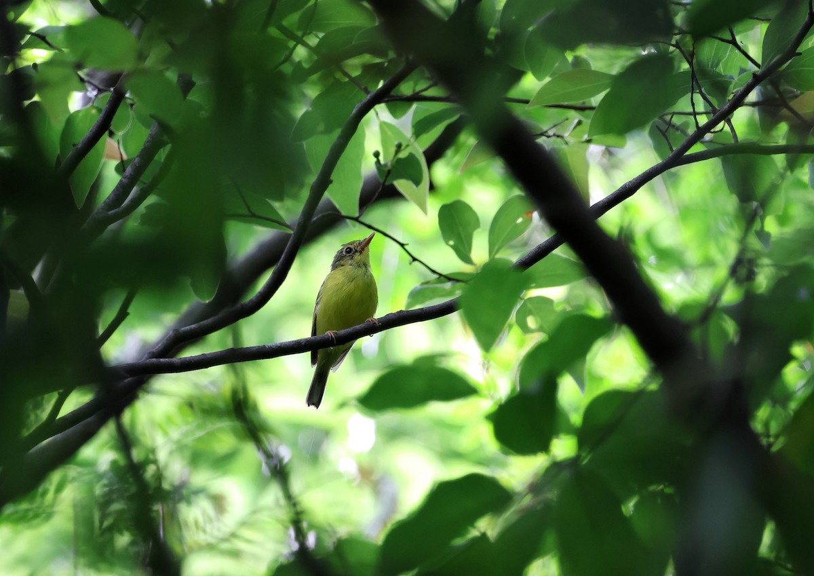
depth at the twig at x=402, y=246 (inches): 23.2
